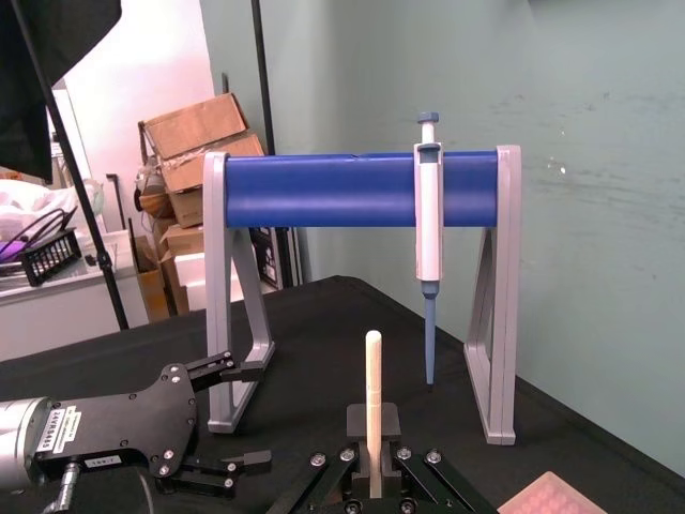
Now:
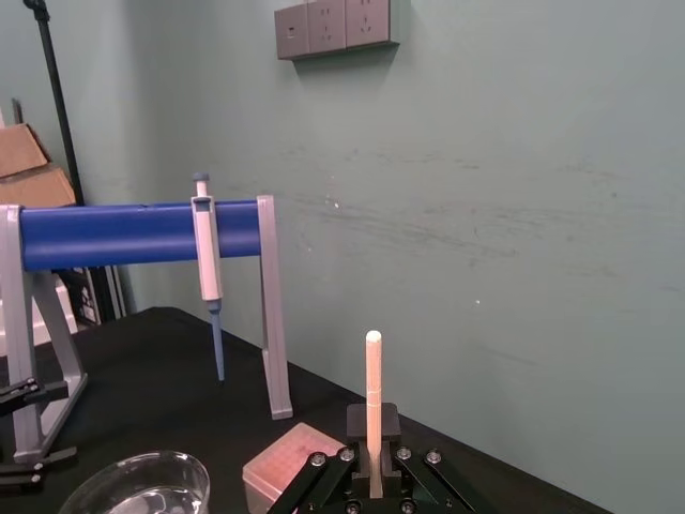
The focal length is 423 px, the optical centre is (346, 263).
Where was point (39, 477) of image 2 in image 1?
[231, 481]
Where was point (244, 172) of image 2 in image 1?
[440, 132]
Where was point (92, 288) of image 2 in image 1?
[276, 249]
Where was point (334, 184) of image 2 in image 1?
[564, 143]
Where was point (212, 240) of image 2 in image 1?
[438, 202]
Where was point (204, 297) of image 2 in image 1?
[421, 276]
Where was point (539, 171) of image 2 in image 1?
out of view
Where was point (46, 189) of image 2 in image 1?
[244, 152]
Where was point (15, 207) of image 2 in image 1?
[221, 155]
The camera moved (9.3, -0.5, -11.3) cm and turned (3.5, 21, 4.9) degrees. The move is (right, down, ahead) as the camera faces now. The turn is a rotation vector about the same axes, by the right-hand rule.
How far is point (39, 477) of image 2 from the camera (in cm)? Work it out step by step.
Match in image 1: (231, 481)
Lens distortion: small
Corrected for the turn = (231, 481) rotated by (-3.5, -21, -4.9) degrees = (54, 580)
Disparity in y = 580 - 477 = 103 px
Pixels from centre = 580 - 263 = 317 px
Depth = (focal length * move down - pixels from centre * move ahead) / disparity = (423 * (-0.5) - 317 * (-11.3)) / 103 = (-211.5 - (-3582.1)) / 103 = 3370.6 / 103 = 32.7 cm
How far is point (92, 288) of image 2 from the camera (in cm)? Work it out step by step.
Match in image 1: (276, 249)
Lens distortion: small
Corrected for the turn = (276, 249) rotated by (-3.5, -21, -4.9) degrees = (98, 289)
Disparity in x = 98 - 92 = 6 px, too small to triangulate
Estimated depth: about 157.8 cm
